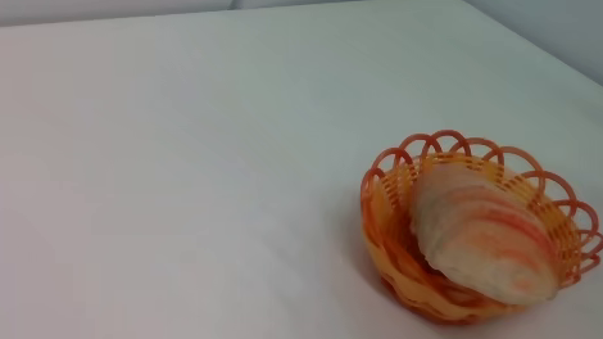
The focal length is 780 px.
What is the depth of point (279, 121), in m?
0.51
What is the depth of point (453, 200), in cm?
38.9
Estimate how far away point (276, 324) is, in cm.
34.9
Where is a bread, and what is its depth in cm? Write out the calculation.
Location: (485, 239)
Edges: (415, 188), (555, 292)
Span in the image = sqrt((555 - 415)^2 + (292 - 188)^2) = 174 px
True span ≈ 8.9 cm
Distance from the camera = focal length * true span / span in the image = 780 * 8.9 / 174 = 39.9 cm
